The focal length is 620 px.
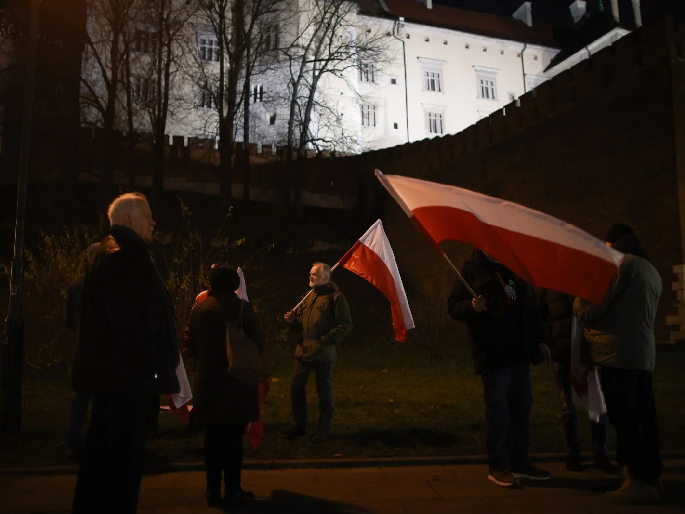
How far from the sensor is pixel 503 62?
164 ft

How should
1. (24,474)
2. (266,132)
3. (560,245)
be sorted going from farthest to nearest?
(266,132) → (24,474) → (560,245)

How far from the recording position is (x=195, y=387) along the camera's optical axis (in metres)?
4.51

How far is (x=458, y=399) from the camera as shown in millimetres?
8797

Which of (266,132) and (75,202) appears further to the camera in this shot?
(266,132)

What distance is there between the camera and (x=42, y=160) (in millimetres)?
27109

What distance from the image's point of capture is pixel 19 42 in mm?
17953

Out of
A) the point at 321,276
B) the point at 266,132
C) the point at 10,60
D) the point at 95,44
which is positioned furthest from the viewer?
the point at 266,132

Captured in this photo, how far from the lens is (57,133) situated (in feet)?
75.5

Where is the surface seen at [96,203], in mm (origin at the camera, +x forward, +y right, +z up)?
(24828, -9848, 2161)

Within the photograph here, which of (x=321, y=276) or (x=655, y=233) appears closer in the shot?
(x=321, y=276)

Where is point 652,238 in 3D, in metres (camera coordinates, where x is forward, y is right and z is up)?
(17.11, 8.54, 0.52)

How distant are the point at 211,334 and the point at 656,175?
16386 mm

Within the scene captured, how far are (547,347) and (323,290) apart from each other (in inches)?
96.0

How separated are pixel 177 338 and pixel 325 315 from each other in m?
3.04

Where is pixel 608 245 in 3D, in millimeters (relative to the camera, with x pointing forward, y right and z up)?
(4488, 1923, 80)

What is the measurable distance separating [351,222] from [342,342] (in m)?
23.0

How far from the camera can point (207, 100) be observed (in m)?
28.7

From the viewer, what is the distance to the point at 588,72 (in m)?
20.2

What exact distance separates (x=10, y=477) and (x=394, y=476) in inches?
126

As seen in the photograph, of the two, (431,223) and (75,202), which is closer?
(431,223)

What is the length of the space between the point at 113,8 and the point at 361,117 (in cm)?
2299

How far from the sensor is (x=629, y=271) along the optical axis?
4.50m
